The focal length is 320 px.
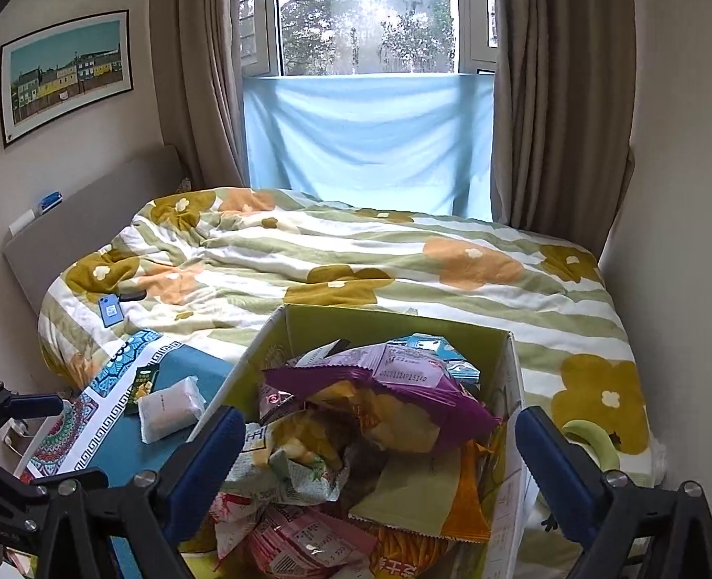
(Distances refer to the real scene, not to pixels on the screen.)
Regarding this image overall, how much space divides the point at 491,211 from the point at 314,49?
3.712 feet

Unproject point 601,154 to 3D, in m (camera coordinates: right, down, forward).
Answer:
(0.910, -0.542, 0.874)

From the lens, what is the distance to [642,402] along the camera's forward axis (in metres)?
0.456

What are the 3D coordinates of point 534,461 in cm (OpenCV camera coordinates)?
(5.7, 5.5, 8.1)

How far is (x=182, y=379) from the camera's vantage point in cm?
39.2

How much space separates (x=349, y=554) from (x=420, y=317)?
0.745ft

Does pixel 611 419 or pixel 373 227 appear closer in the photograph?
pixel 611 419

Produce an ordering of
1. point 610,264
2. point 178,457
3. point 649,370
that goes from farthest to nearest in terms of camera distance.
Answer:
point 610,264 → point 649,370 → point 178,457

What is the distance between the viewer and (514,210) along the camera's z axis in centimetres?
115.7

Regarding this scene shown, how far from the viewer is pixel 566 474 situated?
62 millimetres

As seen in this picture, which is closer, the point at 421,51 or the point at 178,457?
the point at 178,457

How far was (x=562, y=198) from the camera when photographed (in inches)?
42.61

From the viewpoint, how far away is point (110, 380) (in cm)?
42.7

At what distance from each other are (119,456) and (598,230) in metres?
1.571

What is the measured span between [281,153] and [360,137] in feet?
1.427

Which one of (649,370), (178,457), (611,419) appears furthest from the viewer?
(649,370)

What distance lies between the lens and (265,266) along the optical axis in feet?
3.250

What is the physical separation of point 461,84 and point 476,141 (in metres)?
0.265

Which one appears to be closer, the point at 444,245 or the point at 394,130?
the point at 444,245

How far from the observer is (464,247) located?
0.911 metres

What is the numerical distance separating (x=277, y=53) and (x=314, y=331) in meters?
1.547

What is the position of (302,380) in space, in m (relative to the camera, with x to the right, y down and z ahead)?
(-0.034, 0.057, 0.197)

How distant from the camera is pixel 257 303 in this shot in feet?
2.775
